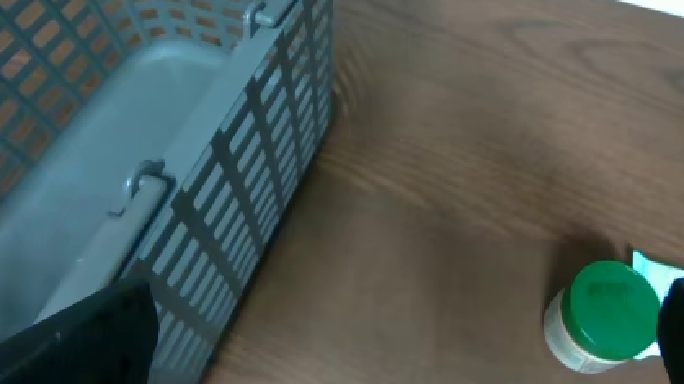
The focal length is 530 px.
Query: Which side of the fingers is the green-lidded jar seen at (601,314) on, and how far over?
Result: 0.140 m to the right
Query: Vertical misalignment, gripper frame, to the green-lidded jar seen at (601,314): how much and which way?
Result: 0.216 m down
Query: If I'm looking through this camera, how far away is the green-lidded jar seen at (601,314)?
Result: 0.373 m
